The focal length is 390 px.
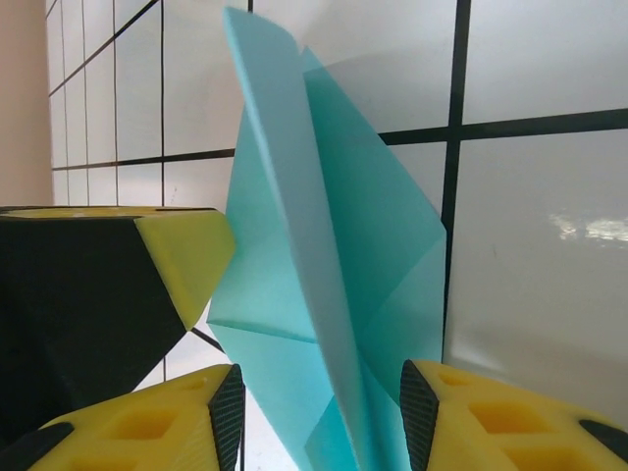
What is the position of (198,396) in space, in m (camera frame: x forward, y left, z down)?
(0.073, 0.022, 0.030)

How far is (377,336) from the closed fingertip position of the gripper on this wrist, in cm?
3.5

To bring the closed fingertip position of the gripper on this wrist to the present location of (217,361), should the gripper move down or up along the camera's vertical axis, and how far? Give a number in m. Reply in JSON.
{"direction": "down", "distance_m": 0.031}

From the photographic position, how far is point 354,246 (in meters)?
0.128

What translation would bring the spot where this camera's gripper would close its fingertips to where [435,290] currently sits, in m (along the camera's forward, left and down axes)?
(0.016, -0.032, -0.020)

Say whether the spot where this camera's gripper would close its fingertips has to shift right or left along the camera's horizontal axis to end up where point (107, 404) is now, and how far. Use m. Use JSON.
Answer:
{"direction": "left", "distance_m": 0.040}

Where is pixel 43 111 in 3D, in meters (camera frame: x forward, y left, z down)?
(0.558, 0.393, -0.187)

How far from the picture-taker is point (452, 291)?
10.6 centimetres

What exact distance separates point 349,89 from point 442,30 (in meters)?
0.034

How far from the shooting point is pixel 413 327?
114 millimetres

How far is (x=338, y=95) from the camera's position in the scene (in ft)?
0.434

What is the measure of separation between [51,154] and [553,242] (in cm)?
64.2

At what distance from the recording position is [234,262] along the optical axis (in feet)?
0.479

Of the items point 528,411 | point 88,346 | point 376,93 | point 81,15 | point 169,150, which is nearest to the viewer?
point 528,411

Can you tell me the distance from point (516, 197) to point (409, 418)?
0.192ft

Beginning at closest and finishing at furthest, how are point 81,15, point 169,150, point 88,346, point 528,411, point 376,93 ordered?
point 528,411
point 88,346
point 376,93
point 169,150
point 81,15

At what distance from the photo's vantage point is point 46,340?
0.088 metres

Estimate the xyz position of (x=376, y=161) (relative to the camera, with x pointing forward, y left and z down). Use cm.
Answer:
(12.2, -2.0, -2.5)

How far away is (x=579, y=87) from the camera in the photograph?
0.268ft

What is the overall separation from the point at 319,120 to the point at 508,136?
0.065 metres

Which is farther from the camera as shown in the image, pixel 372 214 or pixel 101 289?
pixel 372 214

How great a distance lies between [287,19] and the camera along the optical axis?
151mm

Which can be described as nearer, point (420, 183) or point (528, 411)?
point (528, 411)

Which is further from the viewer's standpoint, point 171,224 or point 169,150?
point 169,150

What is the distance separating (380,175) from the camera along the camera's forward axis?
12.1cm

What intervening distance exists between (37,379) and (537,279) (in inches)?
4.64

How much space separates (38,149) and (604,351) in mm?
683
